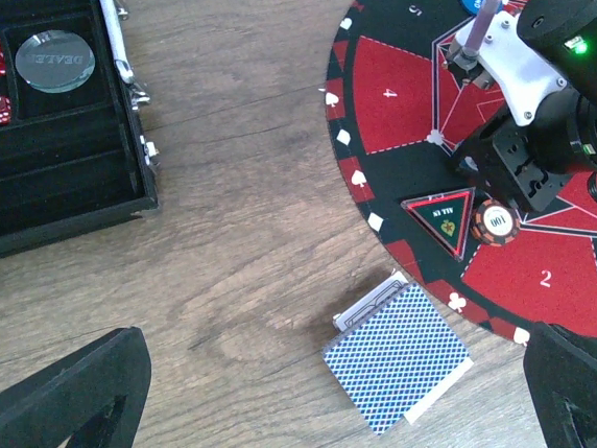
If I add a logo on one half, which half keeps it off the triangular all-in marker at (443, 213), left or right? left
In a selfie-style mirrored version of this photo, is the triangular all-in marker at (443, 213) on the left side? yes
